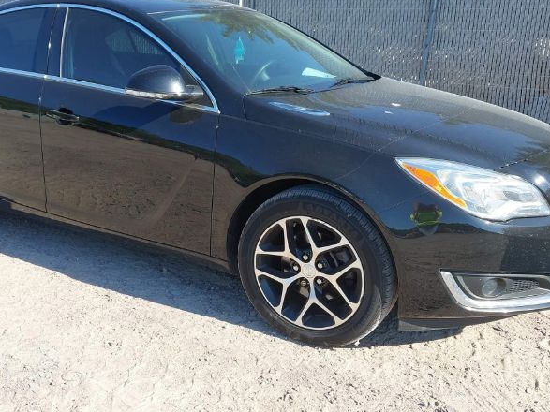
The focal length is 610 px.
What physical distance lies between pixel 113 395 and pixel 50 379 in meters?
0.32

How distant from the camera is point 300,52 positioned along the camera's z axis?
153 inches

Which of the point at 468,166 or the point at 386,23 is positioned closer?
the point at 468,166

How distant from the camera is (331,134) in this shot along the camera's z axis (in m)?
2.83

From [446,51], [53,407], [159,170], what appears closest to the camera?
[53,407]

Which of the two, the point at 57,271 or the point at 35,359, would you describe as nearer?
the point at 35,359

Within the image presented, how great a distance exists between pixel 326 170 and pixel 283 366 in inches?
35.8

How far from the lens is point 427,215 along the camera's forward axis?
263cm

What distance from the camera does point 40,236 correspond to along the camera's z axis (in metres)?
4.29

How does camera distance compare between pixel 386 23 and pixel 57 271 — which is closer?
pixel 57 271

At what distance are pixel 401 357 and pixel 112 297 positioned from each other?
157 cm

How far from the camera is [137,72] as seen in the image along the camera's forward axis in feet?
10.2

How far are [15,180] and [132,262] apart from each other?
3.03 feet

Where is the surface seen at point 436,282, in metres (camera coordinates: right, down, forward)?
(0.69, 0.33, 2.69)

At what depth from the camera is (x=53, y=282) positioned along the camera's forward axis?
355cm

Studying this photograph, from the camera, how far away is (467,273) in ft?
8.78

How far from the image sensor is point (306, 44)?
4117 mm

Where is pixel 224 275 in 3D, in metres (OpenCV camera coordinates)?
(-0.31, 0.43, 3.76)

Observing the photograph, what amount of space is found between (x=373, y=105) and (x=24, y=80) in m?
2.14

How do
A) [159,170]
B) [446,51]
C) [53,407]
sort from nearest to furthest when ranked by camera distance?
[53,407] < [159,170] < [446,51]

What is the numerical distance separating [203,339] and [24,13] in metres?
2.46

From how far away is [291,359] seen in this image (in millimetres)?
2876

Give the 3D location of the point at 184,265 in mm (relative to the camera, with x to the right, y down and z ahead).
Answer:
(-575, 375, 3844)
